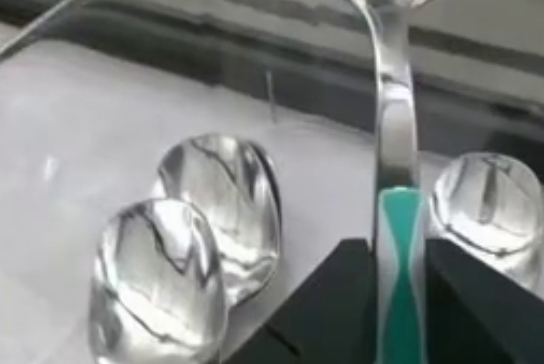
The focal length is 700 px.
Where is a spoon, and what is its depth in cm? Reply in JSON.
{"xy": [158, 302], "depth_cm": 18.6}
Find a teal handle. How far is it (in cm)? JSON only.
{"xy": [401, 248], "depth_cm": 9.9}
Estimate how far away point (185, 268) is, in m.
0.191
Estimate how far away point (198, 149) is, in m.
0.225
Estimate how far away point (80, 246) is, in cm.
23.0
